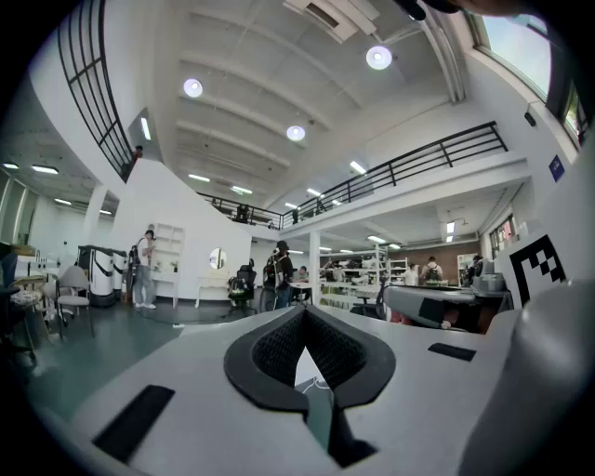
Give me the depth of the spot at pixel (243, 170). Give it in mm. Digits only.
6053

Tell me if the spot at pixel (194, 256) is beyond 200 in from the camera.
no

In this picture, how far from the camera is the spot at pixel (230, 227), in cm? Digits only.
356.8

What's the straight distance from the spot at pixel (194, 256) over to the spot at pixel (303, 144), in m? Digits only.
5.360

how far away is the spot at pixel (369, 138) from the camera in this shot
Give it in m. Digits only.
3.323

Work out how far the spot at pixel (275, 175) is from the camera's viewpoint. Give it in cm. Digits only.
673.8

